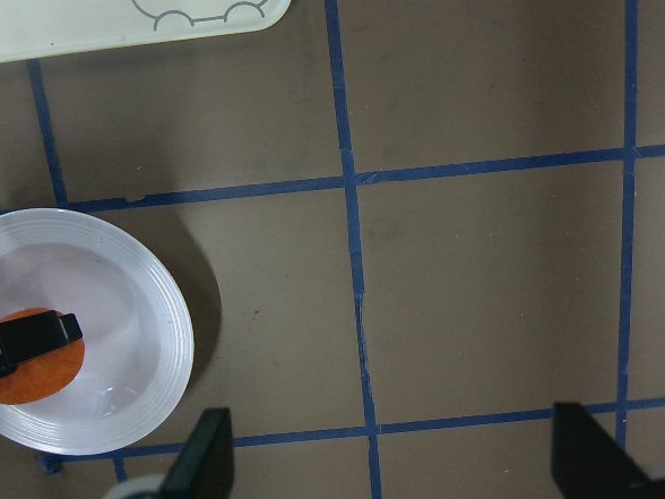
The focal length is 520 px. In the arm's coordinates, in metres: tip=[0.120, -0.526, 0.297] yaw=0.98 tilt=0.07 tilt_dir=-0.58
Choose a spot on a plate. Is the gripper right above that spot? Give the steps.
Plate: pixel (139, 295)
Spot straight below the gripper: (363, 237)
Offset right in the image ≈ -0.193 m
Offset up in the image ≈ -0.044 m
Image right, in the arm's axes = (cos(yaw), sin(yaw)) = (cos(0.98), sin(0.98)) = (0.557, 0.830)
Image up, in the arm's axes = (-sin(yaw), cos(yaw)) = (-0.830, 0.557)
Move = offset right × image right + offset up × image up = -0.193 × (0.557, 0.830) + (-0.044) × (-0.830, 0.557) = (-0.071, -0.185) m
New position = tip + move = (0.120, -0.526) + (-0.071, -0.185) = (0.049, -0.711) m
Distance to move = √((-0.071)² + (-0.185)²) = 0.198 m
Lined up (within 0.02 m)? 0.198 ≥ 0.02, so no
